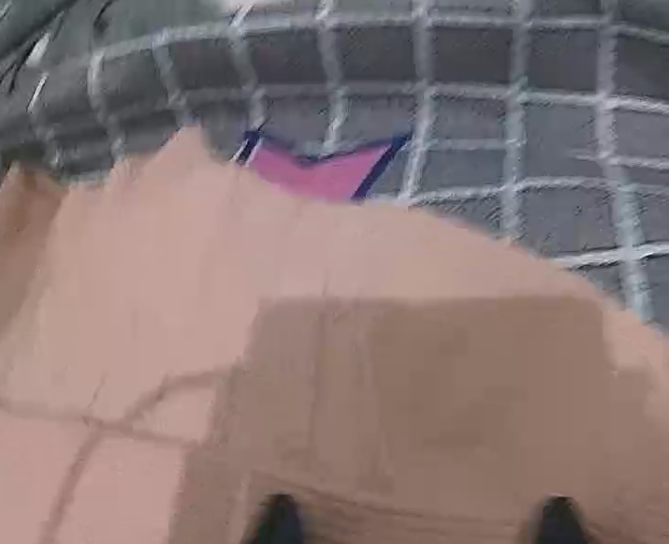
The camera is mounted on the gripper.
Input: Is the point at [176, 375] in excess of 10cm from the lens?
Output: yes
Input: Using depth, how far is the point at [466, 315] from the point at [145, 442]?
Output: 9.9cm
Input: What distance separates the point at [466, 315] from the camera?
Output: 16.6cm
